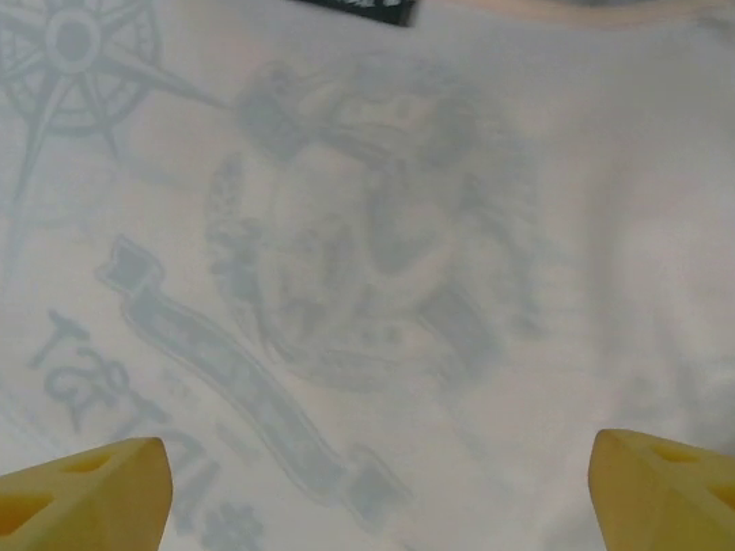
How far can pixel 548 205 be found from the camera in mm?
172

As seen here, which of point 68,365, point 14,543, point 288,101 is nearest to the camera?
point 14,543

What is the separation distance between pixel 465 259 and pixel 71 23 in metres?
0.17

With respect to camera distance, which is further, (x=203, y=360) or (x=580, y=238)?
(x=203, y=360)

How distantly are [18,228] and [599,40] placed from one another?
0.740 ft

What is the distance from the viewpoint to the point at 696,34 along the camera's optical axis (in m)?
0.16

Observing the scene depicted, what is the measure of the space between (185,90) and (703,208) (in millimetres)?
181

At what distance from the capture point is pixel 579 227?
0.17 metres

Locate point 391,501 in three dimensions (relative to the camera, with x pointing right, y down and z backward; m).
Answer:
(0.009, 0.079, -0.188)

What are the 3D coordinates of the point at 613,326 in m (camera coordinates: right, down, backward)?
(0.079, 0.016, -0.170)

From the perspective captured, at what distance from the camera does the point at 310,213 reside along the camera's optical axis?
187 millimetres

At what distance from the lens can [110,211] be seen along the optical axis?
0.664 feet

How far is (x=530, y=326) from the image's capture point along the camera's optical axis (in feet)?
0.57

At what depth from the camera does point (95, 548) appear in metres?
0.07

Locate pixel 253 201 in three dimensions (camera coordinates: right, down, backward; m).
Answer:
(-0.041, -0.027, -0.191)

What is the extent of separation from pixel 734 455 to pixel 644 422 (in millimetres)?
28

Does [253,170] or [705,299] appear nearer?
[705,299]

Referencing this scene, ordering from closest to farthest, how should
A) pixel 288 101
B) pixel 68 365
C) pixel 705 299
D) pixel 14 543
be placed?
pixel 14 543 < pixel 705 299 < pixel 288 101 < pixel 68 365

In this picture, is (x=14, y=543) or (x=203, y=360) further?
(x=203, y=360)

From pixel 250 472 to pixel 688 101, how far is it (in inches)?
7.68

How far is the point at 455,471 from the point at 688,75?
0.490 feet

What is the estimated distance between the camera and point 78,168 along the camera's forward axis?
20.4 cm

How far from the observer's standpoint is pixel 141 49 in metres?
0.20
